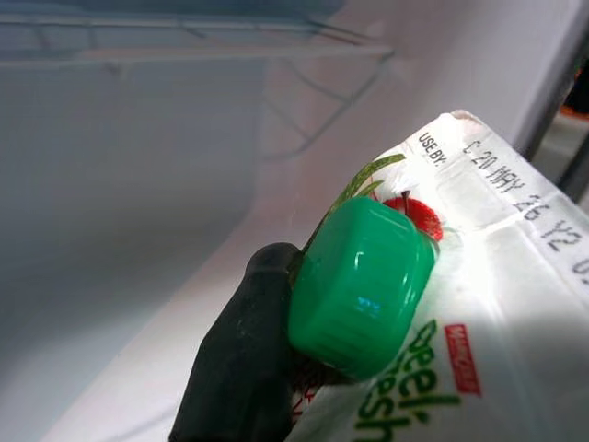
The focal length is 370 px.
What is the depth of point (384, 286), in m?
0.06
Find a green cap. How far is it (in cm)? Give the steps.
Position in the image: (352, 317)
Endpoints: (327, 364), (390, 208)
Size in the image = √((390 - 327)² + (364 - 208)²) = 168 px
True size ≈ 2.9 cm
Depth = focal length · true size / size in the image = 370 · 2.9 / 168 = 6.4 cm
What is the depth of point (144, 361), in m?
0.26
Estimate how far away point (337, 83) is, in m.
0.32
